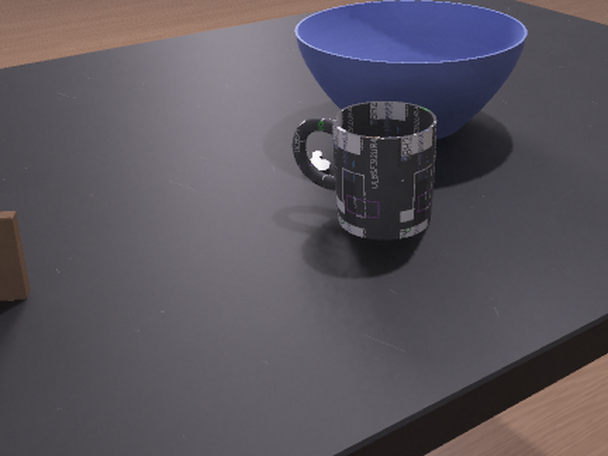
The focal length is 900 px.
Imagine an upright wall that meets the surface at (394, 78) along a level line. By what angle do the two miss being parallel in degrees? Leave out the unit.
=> 17
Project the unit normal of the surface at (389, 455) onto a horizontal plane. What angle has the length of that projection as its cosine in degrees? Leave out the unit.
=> 0
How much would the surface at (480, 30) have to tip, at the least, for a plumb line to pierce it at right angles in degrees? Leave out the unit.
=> 69
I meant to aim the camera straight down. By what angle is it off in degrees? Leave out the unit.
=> 62
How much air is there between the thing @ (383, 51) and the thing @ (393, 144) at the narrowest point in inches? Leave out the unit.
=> 2.1
